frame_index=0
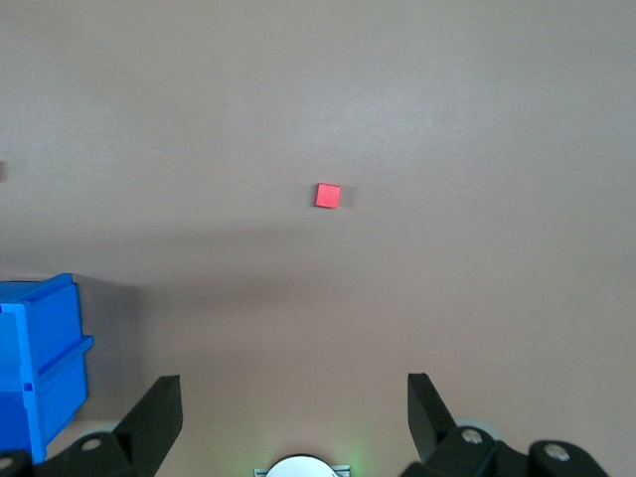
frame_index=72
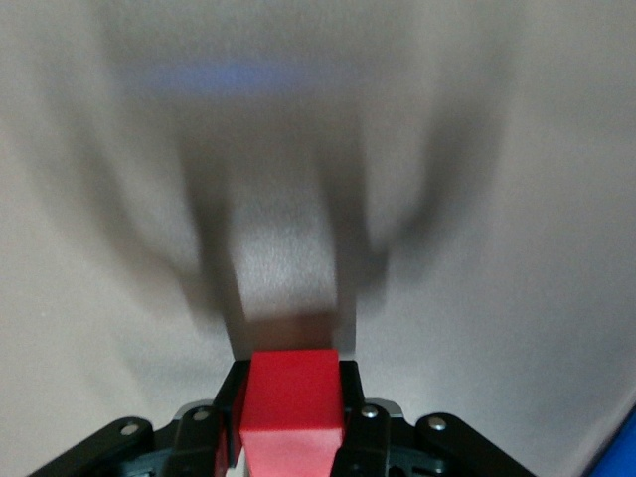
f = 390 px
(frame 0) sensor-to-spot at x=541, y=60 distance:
60.6 cm
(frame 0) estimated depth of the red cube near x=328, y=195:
62.7 cm
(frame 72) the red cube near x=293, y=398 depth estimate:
14.0 cm
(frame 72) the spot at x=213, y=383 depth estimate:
17.1 cm
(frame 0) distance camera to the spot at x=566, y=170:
63.8 cm
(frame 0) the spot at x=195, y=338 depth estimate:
69.5 cm
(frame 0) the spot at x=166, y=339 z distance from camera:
69.6 cm
